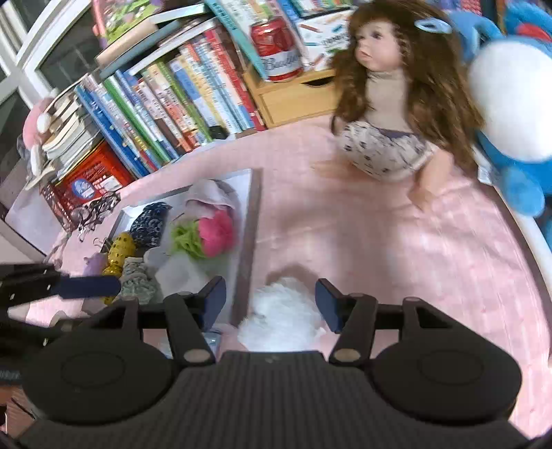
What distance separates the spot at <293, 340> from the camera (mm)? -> Roughly 202 mm from the viewpoint.
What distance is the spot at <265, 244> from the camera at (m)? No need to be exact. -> 0.32 m, roughly.
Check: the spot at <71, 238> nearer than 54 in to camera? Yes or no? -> yes
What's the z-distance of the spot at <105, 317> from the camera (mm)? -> Its depth is about 68 mm.
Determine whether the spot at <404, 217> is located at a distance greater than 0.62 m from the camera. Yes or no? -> no
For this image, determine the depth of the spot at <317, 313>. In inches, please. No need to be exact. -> The camera is 9 in from the spot at <317, 313>.
